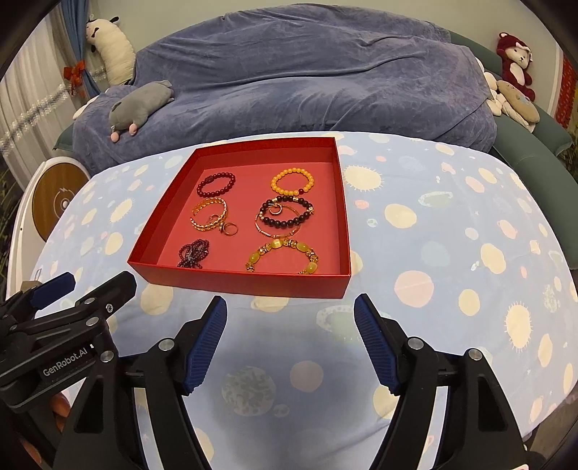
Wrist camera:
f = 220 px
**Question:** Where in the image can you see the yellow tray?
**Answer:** There isn't a yellow tray in this view.

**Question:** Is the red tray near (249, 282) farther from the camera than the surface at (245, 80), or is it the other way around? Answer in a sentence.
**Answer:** Of the red tray near (249, 282) and the surface at (245, 80), the one farther from the camera is the surface at (245, 80).

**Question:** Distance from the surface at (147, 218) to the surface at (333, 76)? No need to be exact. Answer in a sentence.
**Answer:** The distance from the surface at (333, 76) to the surface at (147, 218) is 110 cm.

